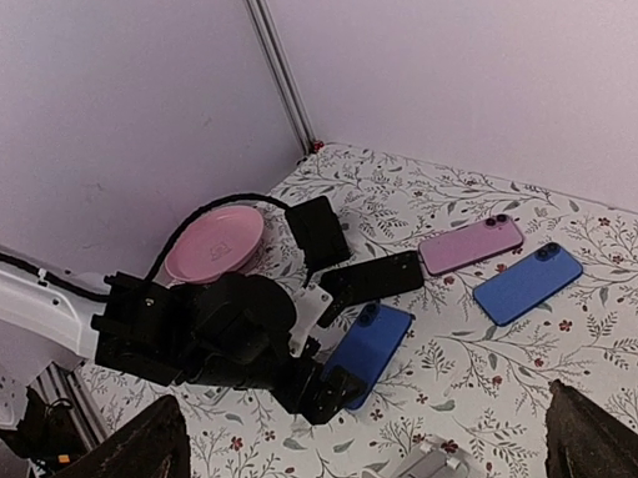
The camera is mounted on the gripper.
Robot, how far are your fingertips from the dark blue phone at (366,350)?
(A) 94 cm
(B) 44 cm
B

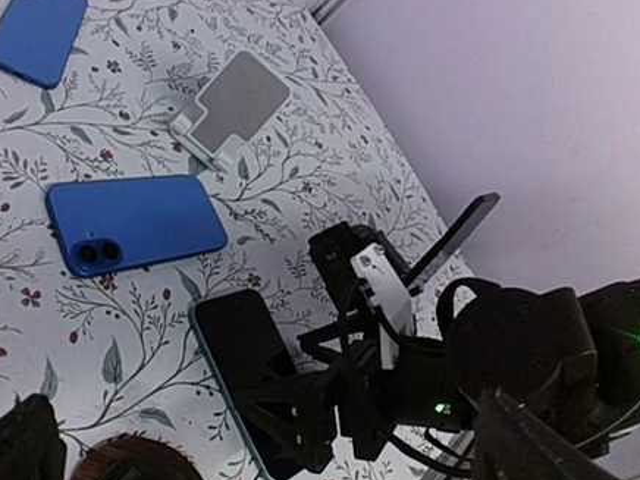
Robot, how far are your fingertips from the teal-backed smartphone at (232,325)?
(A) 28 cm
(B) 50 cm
A

